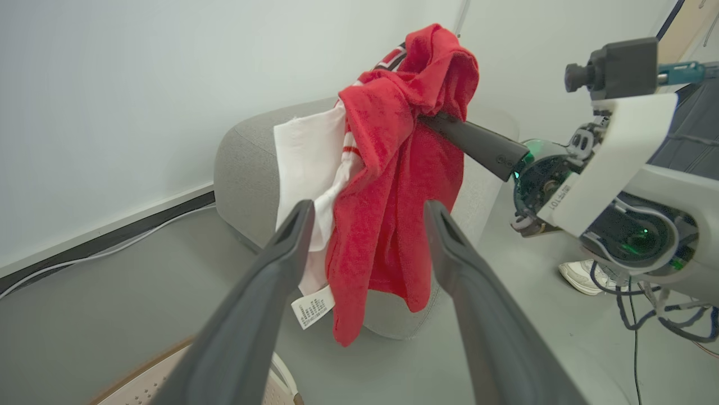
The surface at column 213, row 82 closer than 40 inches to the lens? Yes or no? yes
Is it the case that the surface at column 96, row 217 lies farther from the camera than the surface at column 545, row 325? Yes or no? no
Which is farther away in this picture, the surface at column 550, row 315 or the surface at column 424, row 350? The surface at column 550, row 315 is more distant.
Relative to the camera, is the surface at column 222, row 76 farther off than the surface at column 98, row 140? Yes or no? yes
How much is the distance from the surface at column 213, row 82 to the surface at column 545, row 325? Roughly 39 inches in a straight line.
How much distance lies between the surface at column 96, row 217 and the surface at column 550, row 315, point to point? ~44 inches
